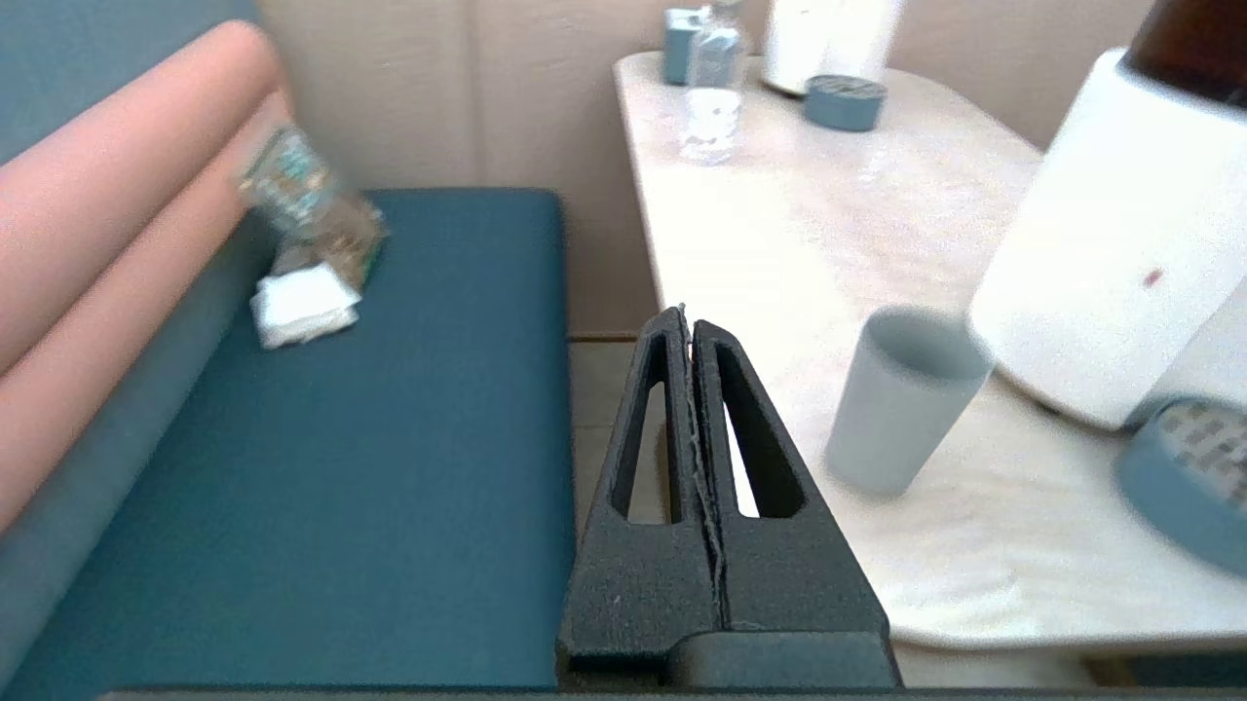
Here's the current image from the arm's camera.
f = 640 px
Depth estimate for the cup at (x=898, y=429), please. approx. 38.9 centimeters
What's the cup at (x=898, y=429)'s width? approx. 7.0 centimeters
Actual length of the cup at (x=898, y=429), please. approx. 13.1 centimeters
